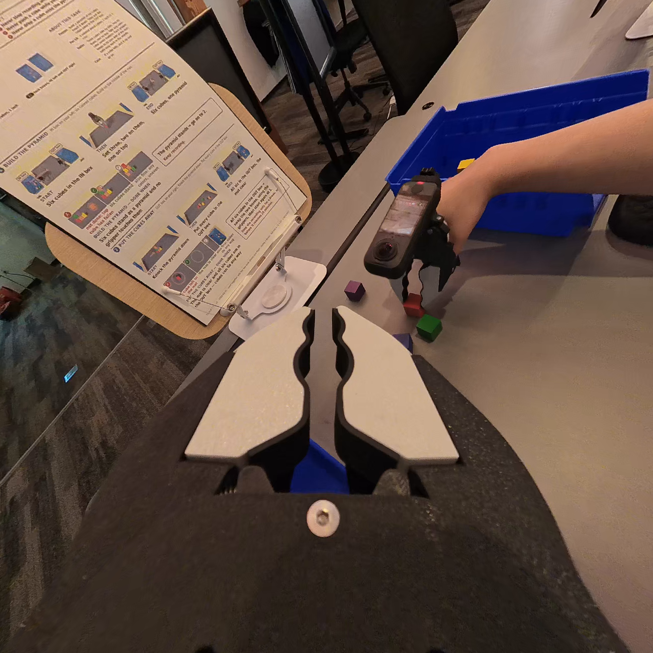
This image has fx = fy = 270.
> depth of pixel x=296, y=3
29 in
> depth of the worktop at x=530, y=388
13 in
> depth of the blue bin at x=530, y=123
18 in
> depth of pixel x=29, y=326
159 in
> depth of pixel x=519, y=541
2 in
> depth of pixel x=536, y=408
12 in
